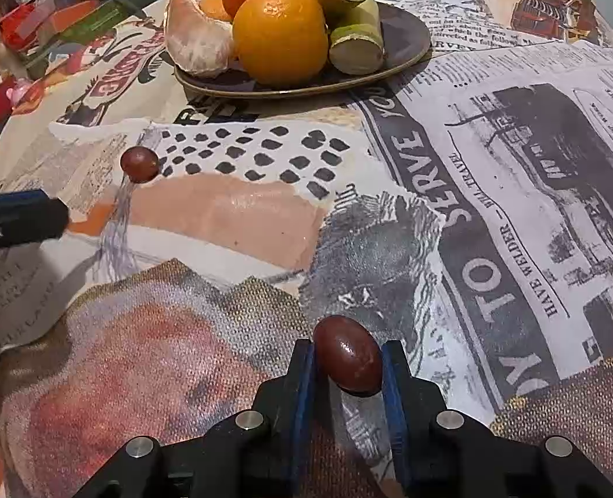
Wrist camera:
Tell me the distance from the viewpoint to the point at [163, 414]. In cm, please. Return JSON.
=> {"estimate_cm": 11.4}
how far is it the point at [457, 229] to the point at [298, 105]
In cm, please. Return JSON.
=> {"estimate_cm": 12.1}
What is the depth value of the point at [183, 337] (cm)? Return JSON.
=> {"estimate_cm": 13.2}
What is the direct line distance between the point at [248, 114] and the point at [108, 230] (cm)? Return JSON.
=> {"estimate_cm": 10.8}
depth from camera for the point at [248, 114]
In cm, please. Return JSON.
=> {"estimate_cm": 21.1}
